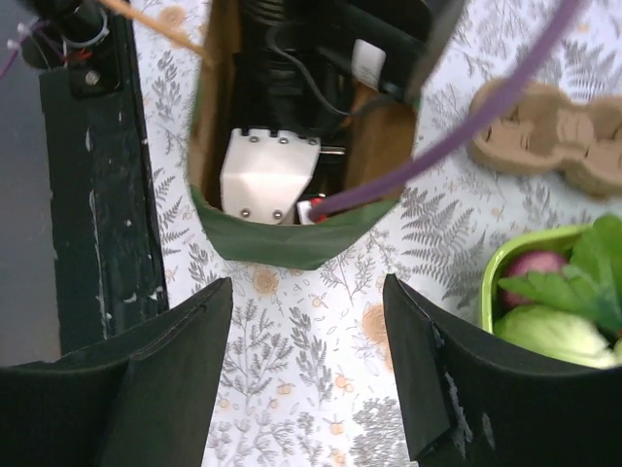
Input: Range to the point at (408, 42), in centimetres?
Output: About 16.8 centimetres.
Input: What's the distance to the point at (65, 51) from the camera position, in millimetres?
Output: About 522 millimetres.
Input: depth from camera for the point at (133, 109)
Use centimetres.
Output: About 50.5 centimetres.
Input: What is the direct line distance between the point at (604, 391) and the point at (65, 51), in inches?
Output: About 26.3 inches.
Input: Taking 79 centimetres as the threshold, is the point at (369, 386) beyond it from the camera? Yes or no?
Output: No.
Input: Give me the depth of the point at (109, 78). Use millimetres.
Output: About 512 millimetres.
